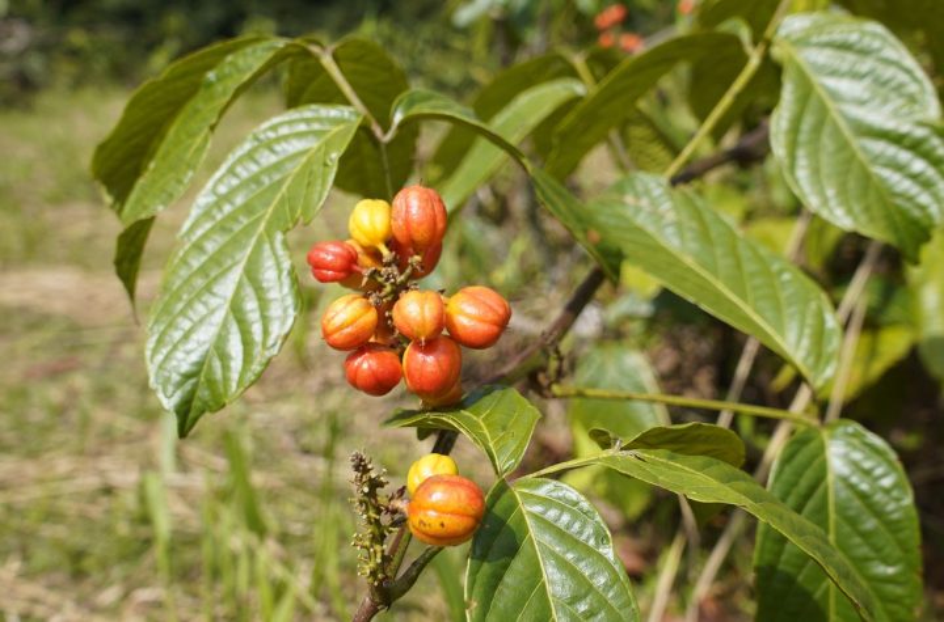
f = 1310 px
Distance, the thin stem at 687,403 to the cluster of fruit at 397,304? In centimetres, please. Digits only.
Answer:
12.7
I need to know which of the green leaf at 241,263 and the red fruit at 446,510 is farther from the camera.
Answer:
green leaf
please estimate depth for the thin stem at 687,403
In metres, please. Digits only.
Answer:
0.404
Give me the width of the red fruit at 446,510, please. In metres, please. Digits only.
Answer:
0.018
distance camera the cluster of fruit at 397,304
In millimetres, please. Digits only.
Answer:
314
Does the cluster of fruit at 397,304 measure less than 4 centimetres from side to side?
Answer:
no
